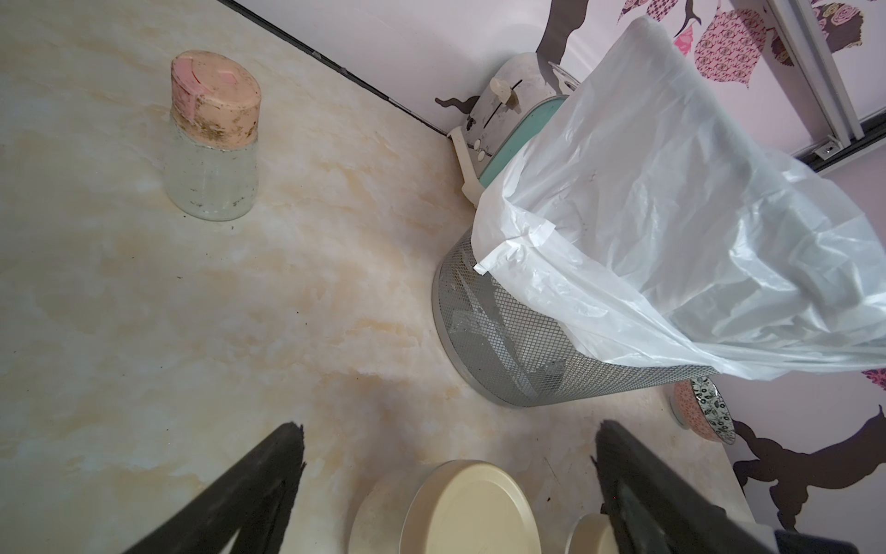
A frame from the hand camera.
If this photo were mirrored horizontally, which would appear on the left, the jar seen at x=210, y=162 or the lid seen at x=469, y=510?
the lid
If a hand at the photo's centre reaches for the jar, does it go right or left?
left
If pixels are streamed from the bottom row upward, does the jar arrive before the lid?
no
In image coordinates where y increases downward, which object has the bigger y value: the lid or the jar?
the lid
